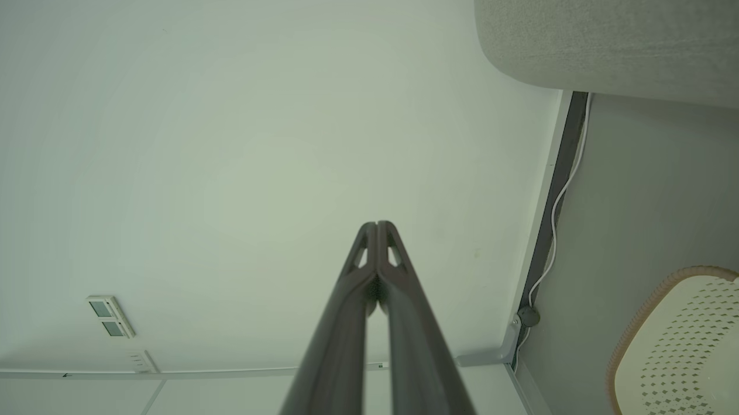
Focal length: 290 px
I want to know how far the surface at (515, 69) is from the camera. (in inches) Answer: About 15.9in
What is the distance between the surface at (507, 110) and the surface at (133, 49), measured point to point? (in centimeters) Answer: About 80.9cm
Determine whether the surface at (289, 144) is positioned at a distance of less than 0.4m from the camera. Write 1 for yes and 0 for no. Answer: 0
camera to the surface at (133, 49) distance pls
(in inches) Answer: About 22.3in
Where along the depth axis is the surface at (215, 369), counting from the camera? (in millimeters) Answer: About 997mm
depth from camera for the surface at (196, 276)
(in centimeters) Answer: About 81.9cm
